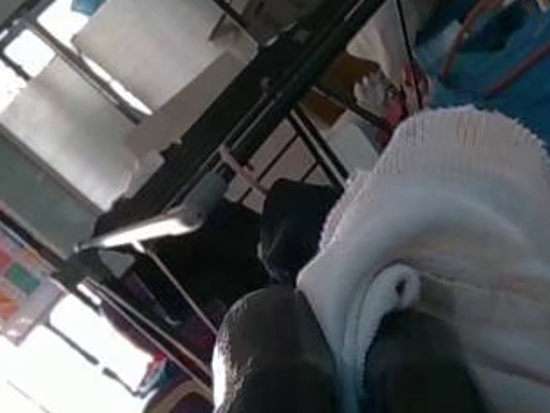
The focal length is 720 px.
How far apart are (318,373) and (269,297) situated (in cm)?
1.6

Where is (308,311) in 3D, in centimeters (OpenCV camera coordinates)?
(0.4, 1.2, 8.2)

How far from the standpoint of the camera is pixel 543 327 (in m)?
0.10

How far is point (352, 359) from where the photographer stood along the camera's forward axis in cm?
7.8

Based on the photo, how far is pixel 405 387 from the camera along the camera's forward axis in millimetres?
67

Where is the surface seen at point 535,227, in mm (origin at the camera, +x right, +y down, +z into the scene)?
(36, 3, 96)

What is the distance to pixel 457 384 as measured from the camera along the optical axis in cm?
6.7

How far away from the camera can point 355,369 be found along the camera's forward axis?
0.252ft

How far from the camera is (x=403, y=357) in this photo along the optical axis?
7.1cm

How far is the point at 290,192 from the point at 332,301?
631 mm

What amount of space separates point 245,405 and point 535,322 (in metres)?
0.05

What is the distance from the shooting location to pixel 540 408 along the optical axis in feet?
0.31

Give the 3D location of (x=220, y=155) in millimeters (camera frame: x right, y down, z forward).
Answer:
(-55, -50, 721)

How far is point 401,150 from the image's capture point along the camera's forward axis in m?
0.10

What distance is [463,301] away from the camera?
0.10m
